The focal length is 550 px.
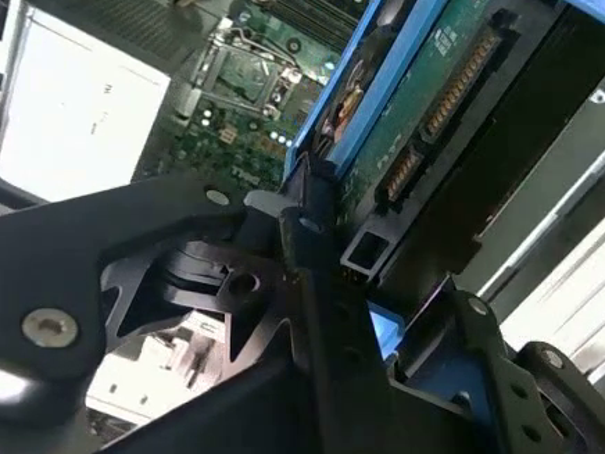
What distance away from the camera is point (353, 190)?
13.0 centimetres

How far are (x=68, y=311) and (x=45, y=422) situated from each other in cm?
1.4

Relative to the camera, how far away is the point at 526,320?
0.58 metres

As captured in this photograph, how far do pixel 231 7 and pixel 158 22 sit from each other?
8.0 centimetres

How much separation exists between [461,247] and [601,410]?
4.2 cm

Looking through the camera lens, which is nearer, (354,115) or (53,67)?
(354,115)

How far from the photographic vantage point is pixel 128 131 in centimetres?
32.6

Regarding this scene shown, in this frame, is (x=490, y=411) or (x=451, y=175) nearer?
(x=490, y=411)

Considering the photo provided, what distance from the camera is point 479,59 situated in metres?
0.10

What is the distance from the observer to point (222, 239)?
0.11 m

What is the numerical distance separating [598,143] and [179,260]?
29.2cm

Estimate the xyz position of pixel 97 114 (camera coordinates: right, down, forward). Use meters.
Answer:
(-0.117, -0.064, 0.322)

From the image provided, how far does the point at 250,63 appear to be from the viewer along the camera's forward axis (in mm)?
437

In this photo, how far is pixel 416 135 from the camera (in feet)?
0.36

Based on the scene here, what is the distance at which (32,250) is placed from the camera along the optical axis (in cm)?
7.8

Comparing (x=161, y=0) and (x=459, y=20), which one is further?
(x=161, y=0)

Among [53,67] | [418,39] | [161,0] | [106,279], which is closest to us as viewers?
[106,279]

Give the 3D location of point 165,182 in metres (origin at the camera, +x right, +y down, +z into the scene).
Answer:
(-0.026, -0.008, 0.106)

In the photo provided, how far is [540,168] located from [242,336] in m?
0.33

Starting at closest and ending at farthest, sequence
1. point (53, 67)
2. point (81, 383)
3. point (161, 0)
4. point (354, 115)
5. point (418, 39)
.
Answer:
1. point (81, 383)
2. point (418, 39)
3. point (354, 115)
4. point (53, 67)
5. point (161, 0)

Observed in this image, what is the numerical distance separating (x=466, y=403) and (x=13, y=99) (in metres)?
0.31

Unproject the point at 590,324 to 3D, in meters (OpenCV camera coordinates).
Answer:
(0.314, 0.106, 0.581)

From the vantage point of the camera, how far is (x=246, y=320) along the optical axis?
108mm
